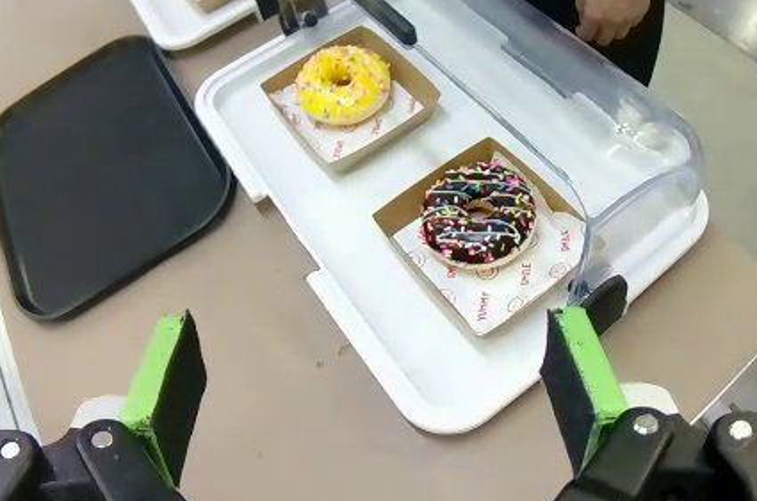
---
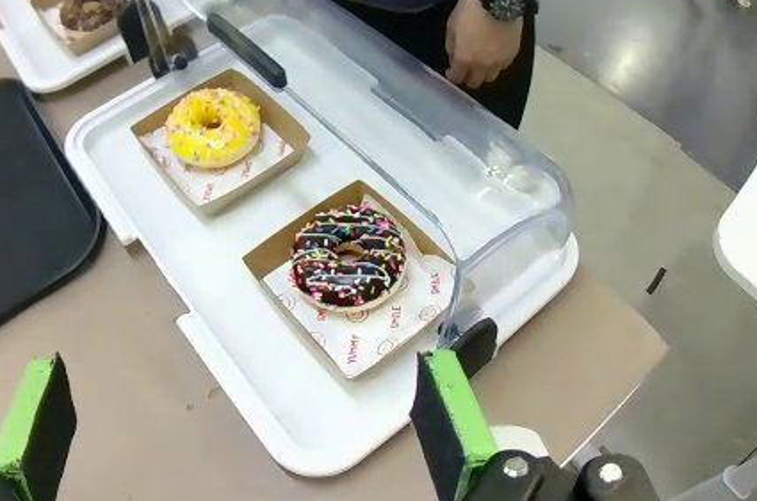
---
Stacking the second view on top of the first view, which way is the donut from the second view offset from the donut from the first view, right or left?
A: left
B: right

A

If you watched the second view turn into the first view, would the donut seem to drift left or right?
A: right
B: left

A

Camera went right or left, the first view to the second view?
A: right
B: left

A

